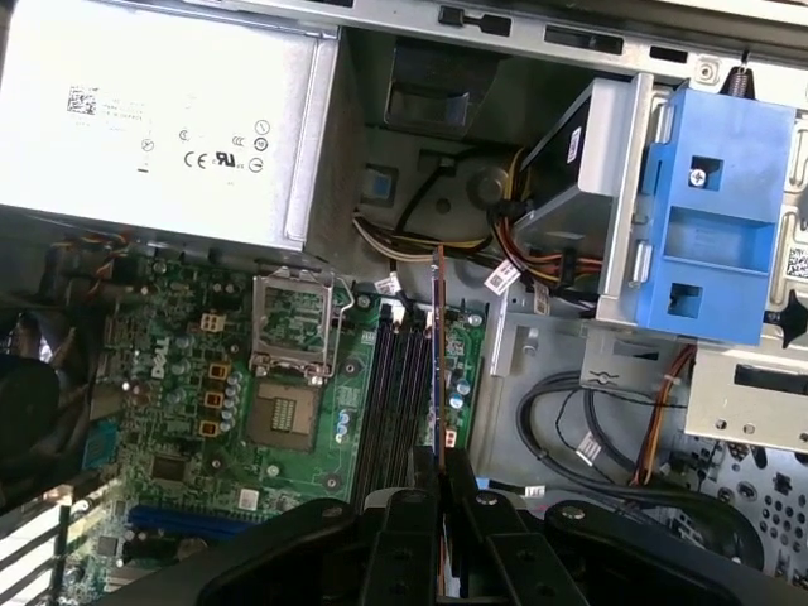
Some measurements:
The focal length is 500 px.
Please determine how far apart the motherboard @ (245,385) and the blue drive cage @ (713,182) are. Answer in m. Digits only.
0.271
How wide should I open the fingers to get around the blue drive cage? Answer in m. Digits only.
0.041
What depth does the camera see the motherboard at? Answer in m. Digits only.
0.318
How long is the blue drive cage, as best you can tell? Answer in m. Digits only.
0.081
